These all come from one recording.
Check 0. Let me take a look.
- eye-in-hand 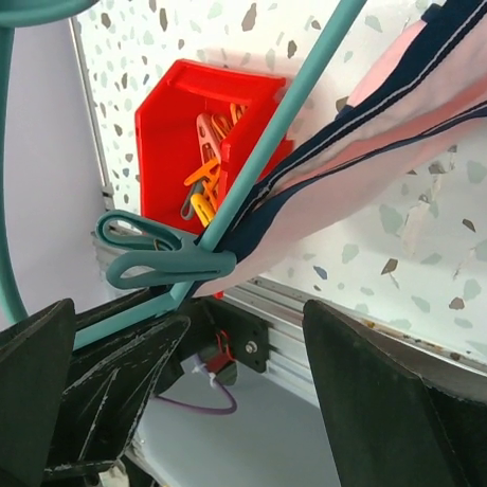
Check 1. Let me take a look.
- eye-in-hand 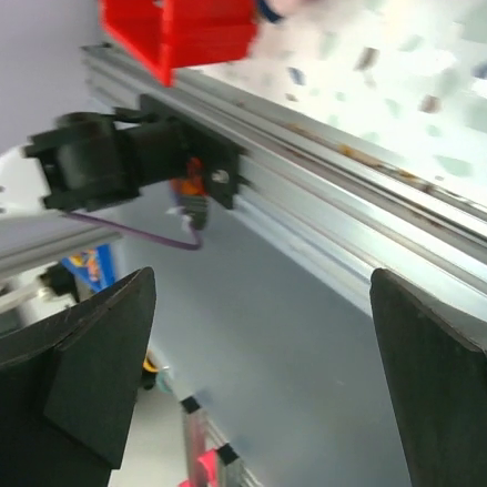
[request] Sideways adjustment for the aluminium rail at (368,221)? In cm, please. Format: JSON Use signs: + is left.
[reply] {"left_cm": -7.4}
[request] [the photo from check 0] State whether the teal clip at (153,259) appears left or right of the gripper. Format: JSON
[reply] {"answer": "left"}
